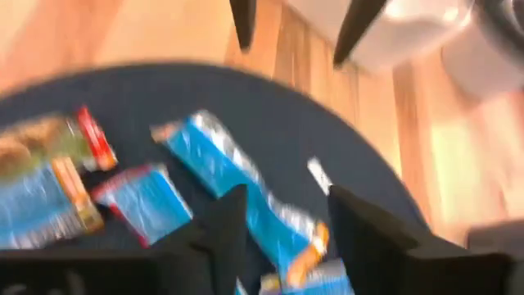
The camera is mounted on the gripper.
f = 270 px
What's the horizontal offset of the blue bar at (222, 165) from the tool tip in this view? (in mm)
38 millimeters to the left
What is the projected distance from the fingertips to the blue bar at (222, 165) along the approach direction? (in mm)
68 millimeters
